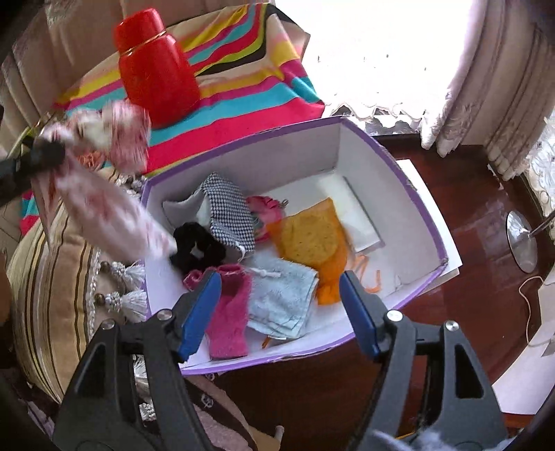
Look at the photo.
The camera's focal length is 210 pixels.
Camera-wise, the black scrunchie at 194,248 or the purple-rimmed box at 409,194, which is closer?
The purple-rimmed box
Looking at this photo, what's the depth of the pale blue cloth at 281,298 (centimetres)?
25 centimetres
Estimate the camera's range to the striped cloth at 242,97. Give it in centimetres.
34 centimetres
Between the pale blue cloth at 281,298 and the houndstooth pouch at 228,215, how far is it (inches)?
5 inches
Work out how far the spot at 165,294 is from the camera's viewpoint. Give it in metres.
0.21 metres
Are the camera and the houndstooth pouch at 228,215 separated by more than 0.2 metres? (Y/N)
Y
